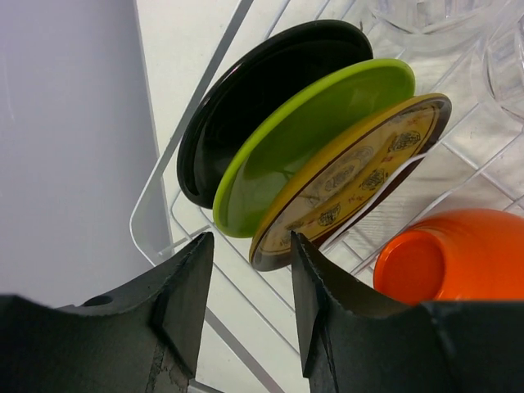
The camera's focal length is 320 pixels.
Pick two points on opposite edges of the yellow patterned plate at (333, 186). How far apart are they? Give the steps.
True span ≈ 13.2 cm
Opposite edges: (250, 260), (437, 93)
Span in the image = √((437 - 250)² + (260 - 93)²) = 251 px
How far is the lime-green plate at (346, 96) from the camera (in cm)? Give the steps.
True span ≈ 12.4 cm
Opposite edges: (214, 216), (394, 59)
Span in the image = √((394 - 214)² + (216 - 59)²) = 239 px
Distance = focal length · true span / span in the image = 320 · 12.4 / 239 = 16.6 cm
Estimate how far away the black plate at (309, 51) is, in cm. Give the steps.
True span ≈ 12.2 cm
Opposite edges: (178, 177), (344, 22)
Span in the image = √((344 - 178)² + (177 - 22)²) = 227 px
Distance = focal length · true span / span in the image = 320 · 12.2 / 227 = 17.2 cm
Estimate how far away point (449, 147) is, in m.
0.234
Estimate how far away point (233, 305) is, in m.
0.384
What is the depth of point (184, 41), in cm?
31.9
